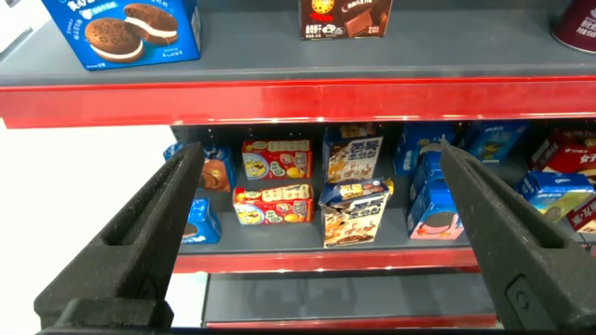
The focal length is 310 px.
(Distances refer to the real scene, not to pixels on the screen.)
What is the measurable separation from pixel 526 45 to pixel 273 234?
0.508 meters

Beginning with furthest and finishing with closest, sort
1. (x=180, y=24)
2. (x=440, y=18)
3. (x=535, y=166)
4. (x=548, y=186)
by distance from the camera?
(x=535, y=166)
(x=548, y=186)
(x=440, y=18)
(x=180, y=24)

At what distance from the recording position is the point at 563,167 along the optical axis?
64.5cm

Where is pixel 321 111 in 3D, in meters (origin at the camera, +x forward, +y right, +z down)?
(0.309, 0.024, -0.060)

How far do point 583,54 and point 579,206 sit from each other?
1.531ft

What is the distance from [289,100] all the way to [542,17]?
314 millimetres

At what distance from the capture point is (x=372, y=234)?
23.60 inches

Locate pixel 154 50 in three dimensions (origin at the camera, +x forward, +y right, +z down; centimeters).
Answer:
(29.0, -14.0, -11.6)

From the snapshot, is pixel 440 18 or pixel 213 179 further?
pixel 213 179

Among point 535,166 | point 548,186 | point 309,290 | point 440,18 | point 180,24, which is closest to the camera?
point 180,24

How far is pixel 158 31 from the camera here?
277 mm

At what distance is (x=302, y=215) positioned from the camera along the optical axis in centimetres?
62.9

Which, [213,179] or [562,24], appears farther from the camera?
[213,179]

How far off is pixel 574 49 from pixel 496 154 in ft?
1.485

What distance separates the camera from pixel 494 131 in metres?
0.653

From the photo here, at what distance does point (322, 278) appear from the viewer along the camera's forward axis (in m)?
0.884

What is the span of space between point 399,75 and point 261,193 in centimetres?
38.1

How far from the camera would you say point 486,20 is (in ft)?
1.127

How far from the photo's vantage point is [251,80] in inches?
11.57

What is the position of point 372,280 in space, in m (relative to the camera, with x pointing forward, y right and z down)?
(0.878, 0.219, 0.326)

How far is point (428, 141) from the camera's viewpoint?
0.664 m

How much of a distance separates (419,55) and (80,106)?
34.4cm
